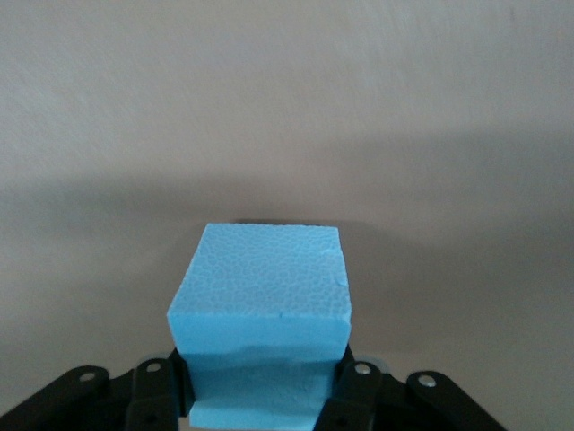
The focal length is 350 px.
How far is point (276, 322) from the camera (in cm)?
11.7
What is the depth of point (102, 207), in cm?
16.3
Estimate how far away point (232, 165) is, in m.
0.16
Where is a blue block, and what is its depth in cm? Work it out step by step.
Location: (260, 312)
Edge pixels: (169, 325), (350, 327)
Span in the image = sqrt((350 - 169)^2 + (327 - 325)^2) = 181 px
Physical span: about 6.0 cm
Distance = focal length * physical span / span in the image = 350 * 6.0 / 181 = 11.6 cm
